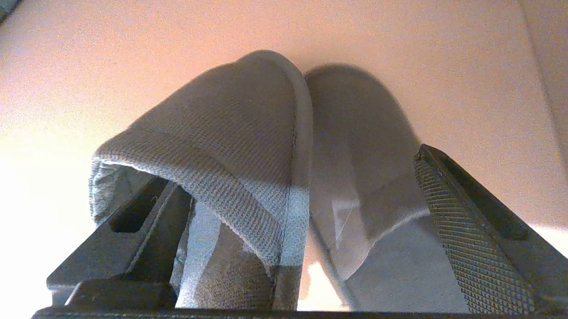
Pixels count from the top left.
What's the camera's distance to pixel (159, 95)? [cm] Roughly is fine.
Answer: Pixel (159, 95) sits about 28 cm away.
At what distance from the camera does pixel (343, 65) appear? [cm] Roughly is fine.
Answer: Depth: 28 cm.
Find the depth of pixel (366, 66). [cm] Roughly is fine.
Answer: The camera is 27 cm from pixel (366, 66).
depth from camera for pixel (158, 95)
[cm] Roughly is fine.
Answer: 28 cm.
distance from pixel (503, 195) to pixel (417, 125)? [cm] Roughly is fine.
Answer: Straight line: 9 cm.
